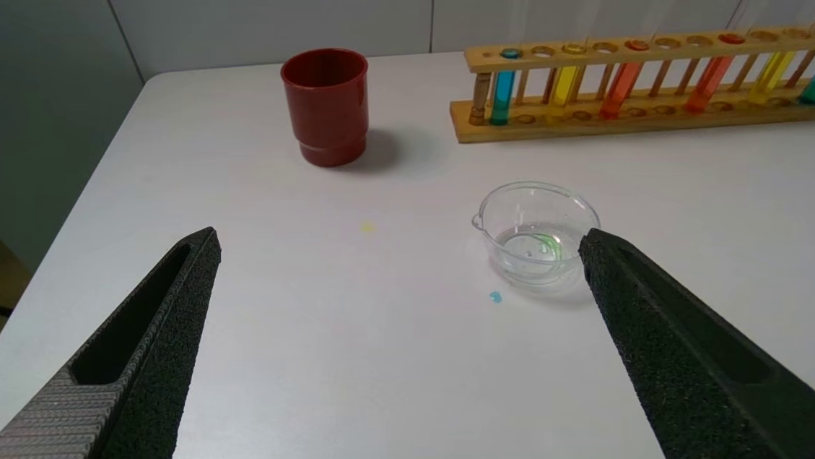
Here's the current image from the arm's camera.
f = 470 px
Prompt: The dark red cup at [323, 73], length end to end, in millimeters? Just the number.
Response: 113

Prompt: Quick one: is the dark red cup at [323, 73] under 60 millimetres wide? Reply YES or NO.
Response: NO.

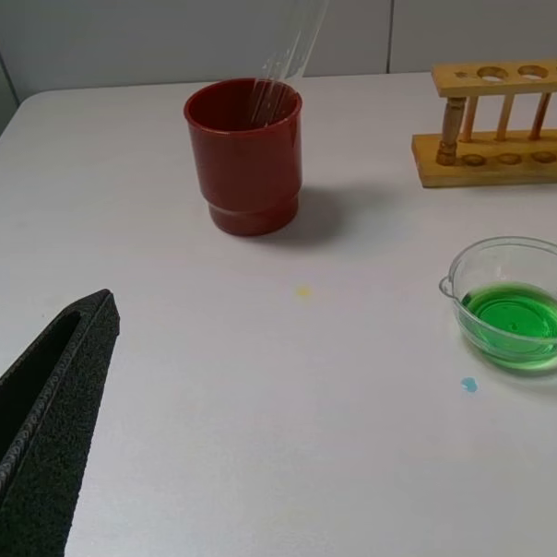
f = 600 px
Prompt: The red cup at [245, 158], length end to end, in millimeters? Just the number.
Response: 114

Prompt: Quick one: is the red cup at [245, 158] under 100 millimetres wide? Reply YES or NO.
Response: YES.

